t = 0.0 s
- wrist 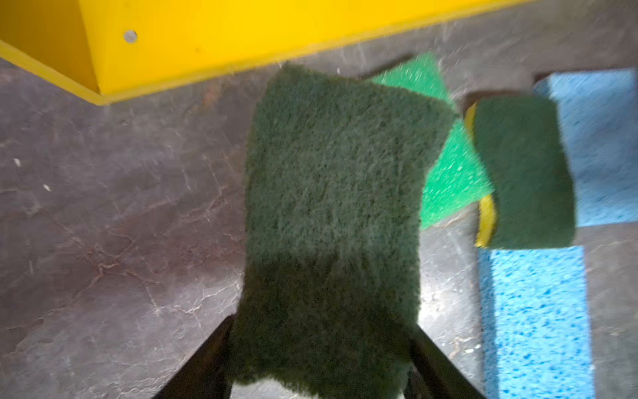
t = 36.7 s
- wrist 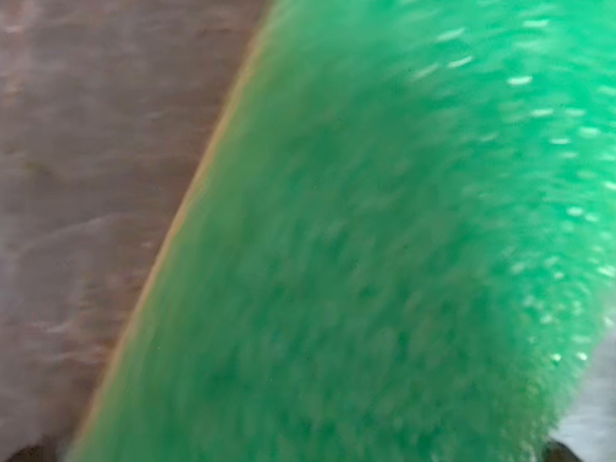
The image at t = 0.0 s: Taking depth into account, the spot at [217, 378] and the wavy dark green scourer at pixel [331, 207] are 67 mm apart.
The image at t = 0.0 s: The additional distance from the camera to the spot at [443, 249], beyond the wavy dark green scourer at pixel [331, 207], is 111 mm.
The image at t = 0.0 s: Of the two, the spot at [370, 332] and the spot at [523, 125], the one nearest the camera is the spot at [370, 332].
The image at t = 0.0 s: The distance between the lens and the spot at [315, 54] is 191 mm.
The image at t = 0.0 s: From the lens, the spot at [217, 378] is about 76 mm away.
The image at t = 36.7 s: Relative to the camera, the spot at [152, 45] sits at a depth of 92 mm.
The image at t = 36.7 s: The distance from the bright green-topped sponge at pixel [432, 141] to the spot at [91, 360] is 66 mm.
